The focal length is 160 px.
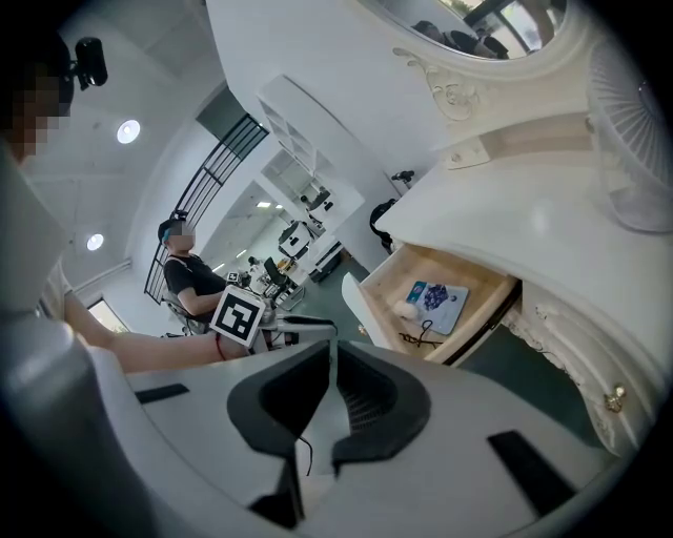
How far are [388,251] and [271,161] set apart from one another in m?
3.589

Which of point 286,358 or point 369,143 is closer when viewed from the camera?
point 286,358

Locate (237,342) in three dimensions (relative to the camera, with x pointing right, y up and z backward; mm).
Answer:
(-134, -105, -187)

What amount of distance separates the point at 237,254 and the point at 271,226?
1.375 m

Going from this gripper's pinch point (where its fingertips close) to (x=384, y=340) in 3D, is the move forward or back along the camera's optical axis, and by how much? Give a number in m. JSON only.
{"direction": "forward", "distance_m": 0.145}

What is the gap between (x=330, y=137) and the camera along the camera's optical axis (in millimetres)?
940

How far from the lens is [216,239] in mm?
3644

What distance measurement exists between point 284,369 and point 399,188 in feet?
4.199

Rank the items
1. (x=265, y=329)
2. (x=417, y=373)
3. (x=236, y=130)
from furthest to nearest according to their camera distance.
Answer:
(x=236, y=130) → (x=265, y=329) → (x=417, y=373)

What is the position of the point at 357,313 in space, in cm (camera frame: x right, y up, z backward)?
(5.5, -11.6, -37.6)

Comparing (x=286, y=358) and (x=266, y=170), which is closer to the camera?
(x=286, y=358)

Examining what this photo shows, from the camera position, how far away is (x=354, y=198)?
136.7 centimetres

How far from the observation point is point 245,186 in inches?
124.60

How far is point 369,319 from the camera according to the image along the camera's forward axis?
320mm

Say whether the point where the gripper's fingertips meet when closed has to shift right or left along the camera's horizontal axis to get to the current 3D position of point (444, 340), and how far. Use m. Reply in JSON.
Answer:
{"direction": "right", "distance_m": 0.221}

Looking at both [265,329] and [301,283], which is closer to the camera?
[265,329]

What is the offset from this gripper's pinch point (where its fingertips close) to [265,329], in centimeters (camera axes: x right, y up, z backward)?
(-9.3, -3.9, -10.6)

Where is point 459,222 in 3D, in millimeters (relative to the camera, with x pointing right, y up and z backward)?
(242, 85, -258)

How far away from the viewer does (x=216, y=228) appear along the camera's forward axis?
339.3 cm

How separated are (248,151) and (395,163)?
3842 millimetres

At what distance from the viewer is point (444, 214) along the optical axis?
309 mm

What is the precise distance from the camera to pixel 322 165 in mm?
1394

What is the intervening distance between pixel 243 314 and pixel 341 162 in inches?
45.34

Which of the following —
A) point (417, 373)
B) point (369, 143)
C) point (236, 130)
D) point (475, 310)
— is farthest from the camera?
point (236, 130)

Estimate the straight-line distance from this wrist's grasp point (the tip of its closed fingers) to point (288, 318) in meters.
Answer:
0.180

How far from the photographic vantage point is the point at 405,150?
2.197ft

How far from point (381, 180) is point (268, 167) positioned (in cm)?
326.2
